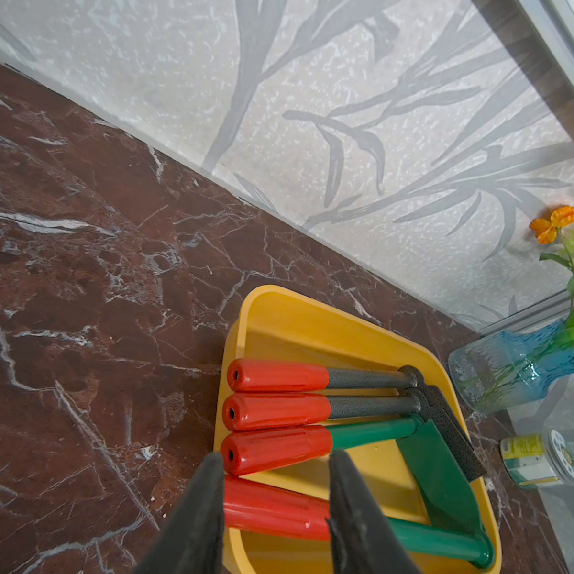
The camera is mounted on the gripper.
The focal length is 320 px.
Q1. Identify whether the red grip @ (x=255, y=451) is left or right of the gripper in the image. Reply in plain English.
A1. The lateral correction needed for the red grip @ (x=255, y=451) is to the left.

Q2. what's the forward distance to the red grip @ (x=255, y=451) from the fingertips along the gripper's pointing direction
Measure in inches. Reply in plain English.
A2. Along the tool axis, the red grip @ (x=255, y=451) sits beyond the tool tip by 3.5 in.

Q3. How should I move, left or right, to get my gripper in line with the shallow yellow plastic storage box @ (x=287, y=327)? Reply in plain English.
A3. Aligning the TCP with the shallow yellow plastic storage box @ (x=287, y=327) requires a shift to the right.

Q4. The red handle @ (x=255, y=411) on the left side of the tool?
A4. Yes.

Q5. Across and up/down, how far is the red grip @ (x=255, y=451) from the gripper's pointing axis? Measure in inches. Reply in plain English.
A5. To line the gripper up with the red grip @ (x=255, y=451) in its own frame, it should move 0.6 in left and 4.3 in down.

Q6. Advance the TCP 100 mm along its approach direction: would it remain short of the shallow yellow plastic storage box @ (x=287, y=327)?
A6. Yes.

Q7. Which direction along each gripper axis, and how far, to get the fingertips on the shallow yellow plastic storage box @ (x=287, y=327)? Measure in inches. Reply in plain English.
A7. In the gripper's own frame, the offset from the fingertips to the shallow yellow plastic storage box @ (x=287, y=327) is 0.5 in right, 5.4 in down and 10.8 in forward.

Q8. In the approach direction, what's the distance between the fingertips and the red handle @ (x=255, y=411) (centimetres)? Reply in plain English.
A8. To be level with the red handle @ (x=255, y=411), the gripper must still advance 11.1 cm.

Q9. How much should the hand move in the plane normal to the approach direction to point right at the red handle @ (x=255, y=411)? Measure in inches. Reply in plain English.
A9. To center the red handle @ (x=255, y=411) on the tool axis, the gripper moves 0.6 in left and 3.8 in down.

